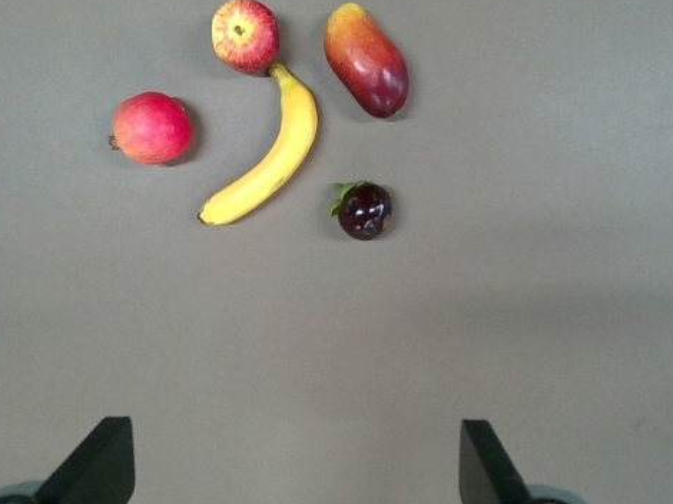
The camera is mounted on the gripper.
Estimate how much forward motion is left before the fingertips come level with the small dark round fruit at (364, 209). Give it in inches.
16.4 inches
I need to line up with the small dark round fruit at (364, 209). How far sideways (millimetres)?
right 44 millimetres
